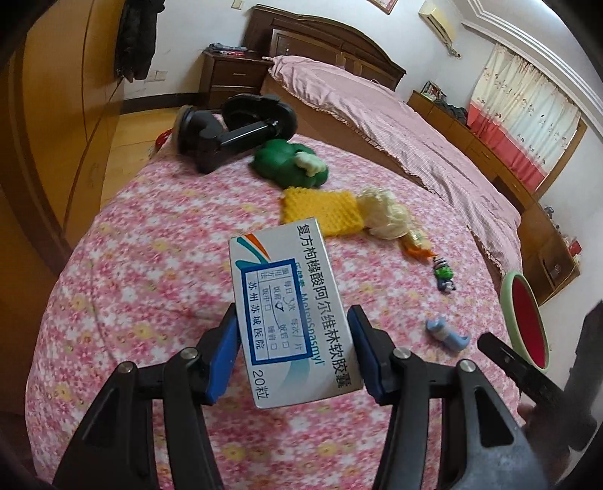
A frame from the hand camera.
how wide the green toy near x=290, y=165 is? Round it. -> Approx. 0.09 m
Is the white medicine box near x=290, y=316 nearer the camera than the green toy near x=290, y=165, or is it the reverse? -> The white medicine box
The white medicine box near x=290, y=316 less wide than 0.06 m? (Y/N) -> Y
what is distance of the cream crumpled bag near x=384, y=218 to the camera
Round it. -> Approx. 0.23 m
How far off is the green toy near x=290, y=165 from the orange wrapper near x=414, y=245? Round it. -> Approx. 0.17 m
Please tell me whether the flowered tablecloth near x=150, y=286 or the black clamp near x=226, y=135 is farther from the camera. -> The black clamp
